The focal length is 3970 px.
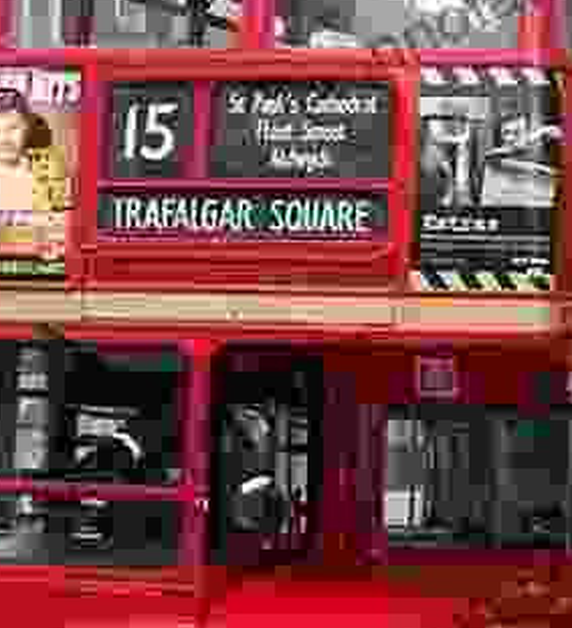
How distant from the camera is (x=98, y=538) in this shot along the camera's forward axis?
14.2 metres

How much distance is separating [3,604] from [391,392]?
173 centimetres

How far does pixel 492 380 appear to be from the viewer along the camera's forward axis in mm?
14691

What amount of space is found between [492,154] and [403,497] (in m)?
1.59

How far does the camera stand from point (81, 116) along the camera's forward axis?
14450mm

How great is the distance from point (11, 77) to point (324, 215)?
1.36 meters

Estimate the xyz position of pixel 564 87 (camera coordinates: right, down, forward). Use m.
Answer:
(0.99, -0.81, 14.11)

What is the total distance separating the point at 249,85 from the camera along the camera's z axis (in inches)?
560

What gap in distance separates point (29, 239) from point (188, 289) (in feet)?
2.17

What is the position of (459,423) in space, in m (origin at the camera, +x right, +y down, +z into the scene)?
(0.65, 0.41, 14.82)

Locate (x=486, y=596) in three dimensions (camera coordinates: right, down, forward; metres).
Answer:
(0.73, 1.03, 14.38)

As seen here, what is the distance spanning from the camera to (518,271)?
1385 cm

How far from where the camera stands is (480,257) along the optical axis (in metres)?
13.9

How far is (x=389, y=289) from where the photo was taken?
13.9 m

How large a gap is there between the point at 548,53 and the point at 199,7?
136 cm

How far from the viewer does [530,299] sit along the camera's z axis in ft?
45.4

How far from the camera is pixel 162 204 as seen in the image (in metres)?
14.3

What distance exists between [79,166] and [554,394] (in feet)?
6.42
